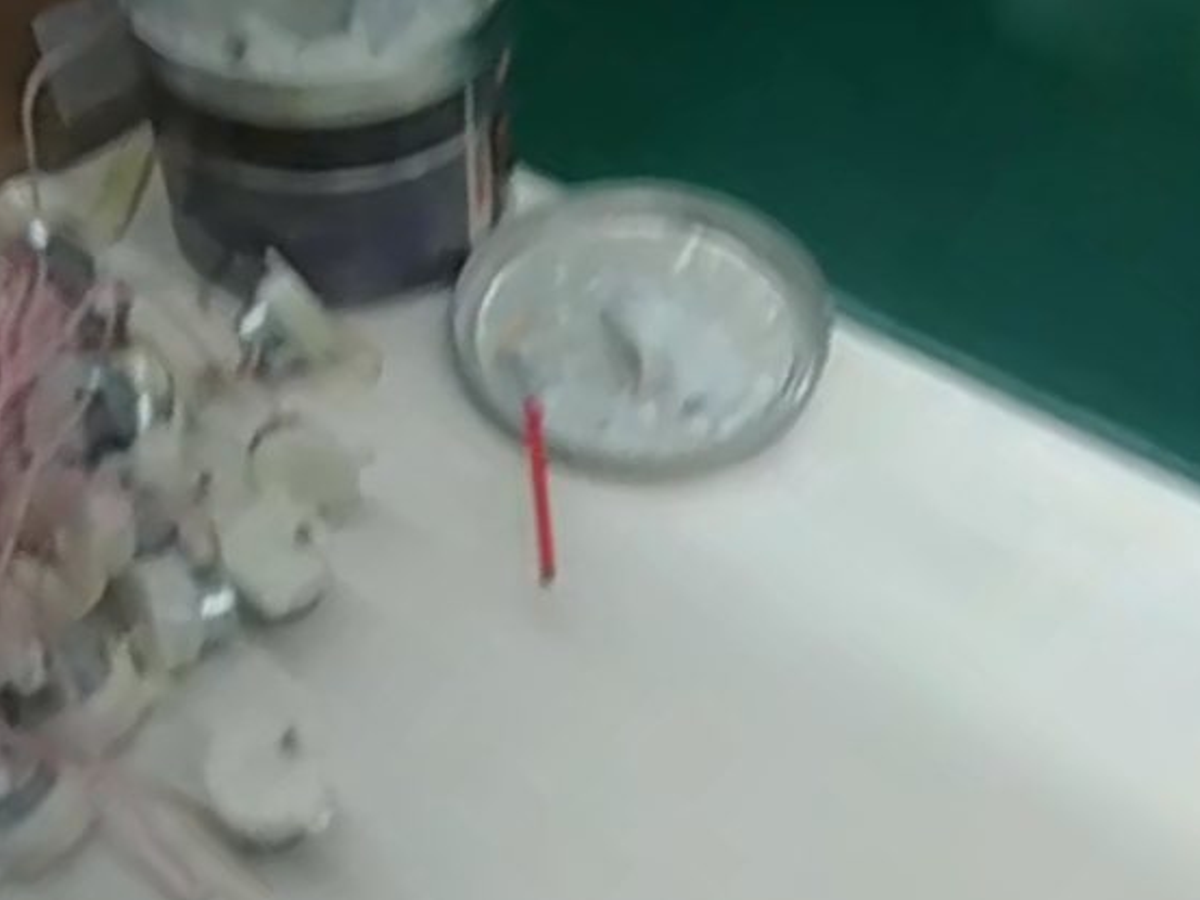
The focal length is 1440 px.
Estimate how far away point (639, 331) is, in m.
0.515
